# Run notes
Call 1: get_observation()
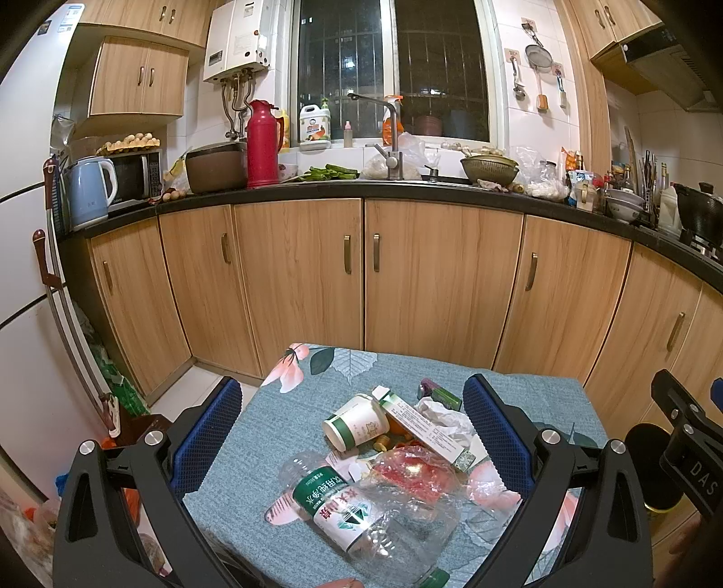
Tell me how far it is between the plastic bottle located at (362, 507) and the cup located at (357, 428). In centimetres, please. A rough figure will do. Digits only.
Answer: 12
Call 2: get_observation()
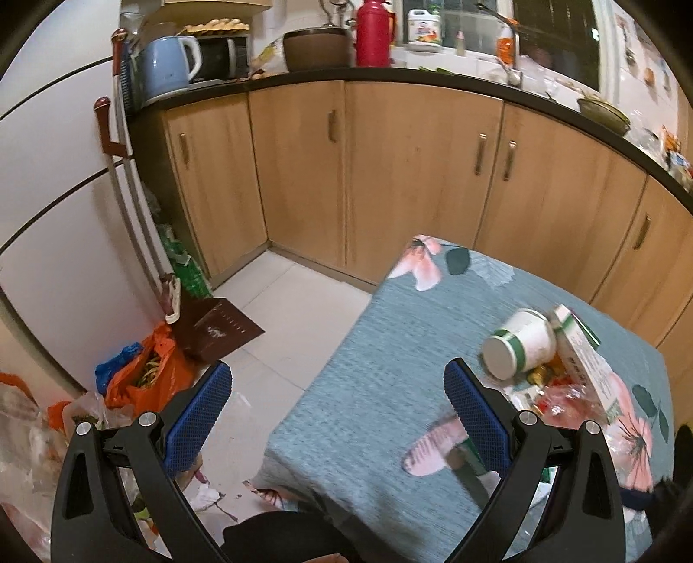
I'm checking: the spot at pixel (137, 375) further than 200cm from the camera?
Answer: No
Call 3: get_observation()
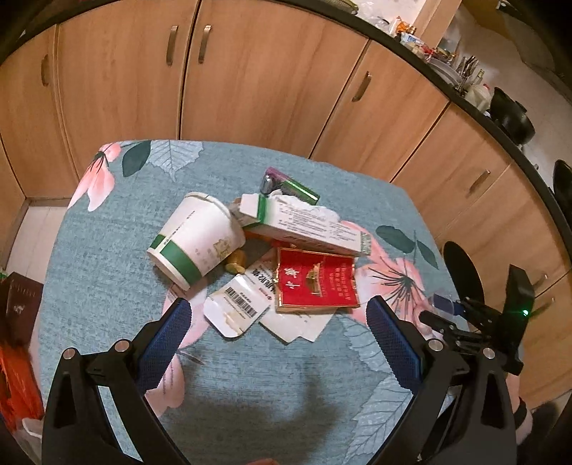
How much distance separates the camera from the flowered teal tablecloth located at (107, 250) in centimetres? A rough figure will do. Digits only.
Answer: 18
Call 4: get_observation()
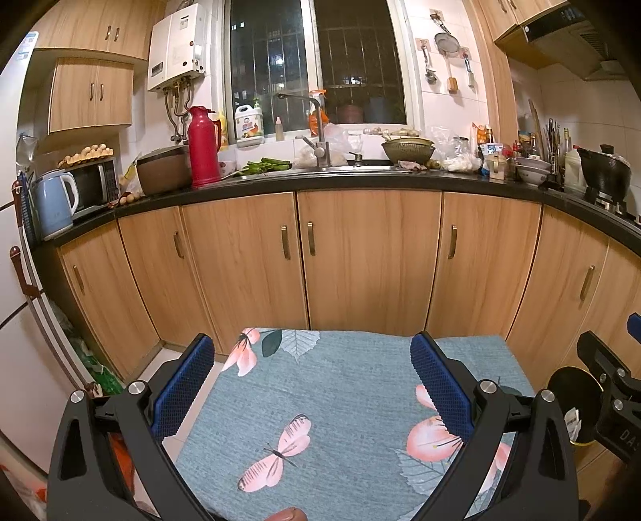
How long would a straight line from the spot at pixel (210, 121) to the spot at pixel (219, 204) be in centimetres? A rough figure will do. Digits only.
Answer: 48
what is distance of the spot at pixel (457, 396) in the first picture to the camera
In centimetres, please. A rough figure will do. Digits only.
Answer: 44
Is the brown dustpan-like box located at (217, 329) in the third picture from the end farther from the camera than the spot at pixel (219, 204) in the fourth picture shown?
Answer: Yes
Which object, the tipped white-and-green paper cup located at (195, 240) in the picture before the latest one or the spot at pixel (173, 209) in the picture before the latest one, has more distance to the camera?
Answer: spot at pixel (173, 209) in the picture before the latest one
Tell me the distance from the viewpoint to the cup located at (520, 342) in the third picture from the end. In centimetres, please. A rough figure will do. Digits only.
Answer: 22
